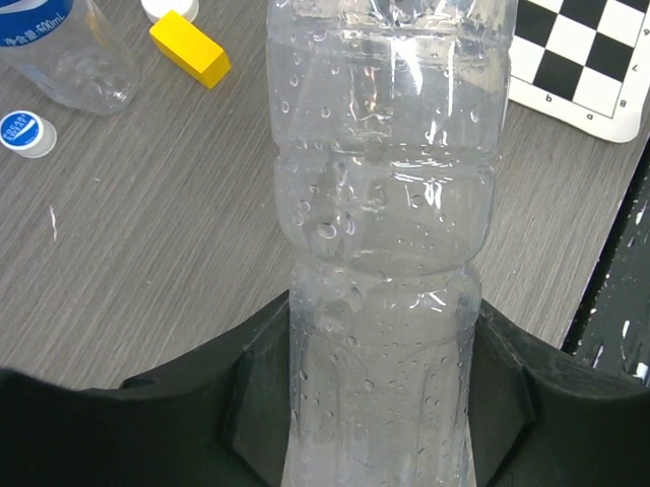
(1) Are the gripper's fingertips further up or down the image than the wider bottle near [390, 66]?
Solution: Down
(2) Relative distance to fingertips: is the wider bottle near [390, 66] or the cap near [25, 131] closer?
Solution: The wider bottle
